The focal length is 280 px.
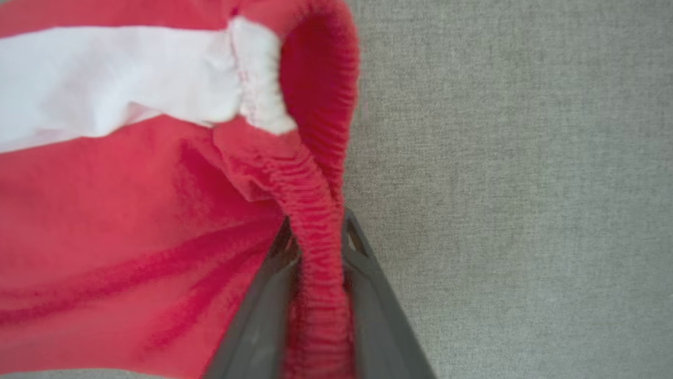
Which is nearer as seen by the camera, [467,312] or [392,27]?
[392,27]

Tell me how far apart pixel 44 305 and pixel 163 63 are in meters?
0.123

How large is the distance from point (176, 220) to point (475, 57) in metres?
0.133

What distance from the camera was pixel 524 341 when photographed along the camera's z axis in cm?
13.0

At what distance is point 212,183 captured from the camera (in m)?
0.108

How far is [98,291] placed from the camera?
0.393 ft

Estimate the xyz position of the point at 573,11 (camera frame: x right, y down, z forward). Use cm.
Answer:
(9.3, -7.0, 10.8)

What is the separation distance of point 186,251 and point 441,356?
0.123 m

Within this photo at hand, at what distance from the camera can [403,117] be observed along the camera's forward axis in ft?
0.361

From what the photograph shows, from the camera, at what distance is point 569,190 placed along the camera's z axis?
0.381ft

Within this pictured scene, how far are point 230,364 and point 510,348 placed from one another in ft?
0.438

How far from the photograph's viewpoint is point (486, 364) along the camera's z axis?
5.27 inches

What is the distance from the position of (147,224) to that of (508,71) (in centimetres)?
15.6

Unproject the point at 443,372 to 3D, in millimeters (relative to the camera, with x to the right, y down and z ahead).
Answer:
(50, 86, 134)

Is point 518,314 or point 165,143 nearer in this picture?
point 165,143

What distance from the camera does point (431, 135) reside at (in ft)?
0.366

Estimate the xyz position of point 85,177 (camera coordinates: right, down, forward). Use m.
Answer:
(-0.102, -0.005, 0.110)

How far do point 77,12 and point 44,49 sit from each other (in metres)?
0.019

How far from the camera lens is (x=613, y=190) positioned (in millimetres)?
116

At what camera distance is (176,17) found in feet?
0.316

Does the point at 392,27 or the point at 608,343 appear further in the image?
the point at 608,343
